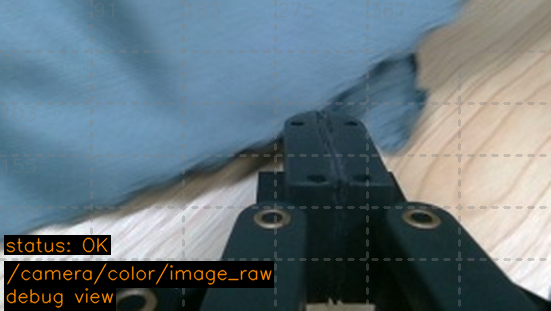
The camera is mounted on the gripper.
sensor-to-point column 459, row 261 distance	6 centimetres
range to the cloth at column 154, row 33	12 centimetres
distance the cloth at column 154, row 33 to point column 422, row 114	8 centimetres
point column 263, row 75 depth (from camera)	11 centimetres
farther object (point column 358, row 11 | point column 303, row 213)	point column 358, row 11
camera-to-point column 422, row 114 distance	12 centimetres
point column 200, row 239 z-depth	11 centimetres
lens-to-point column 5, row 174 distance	12 centimetres
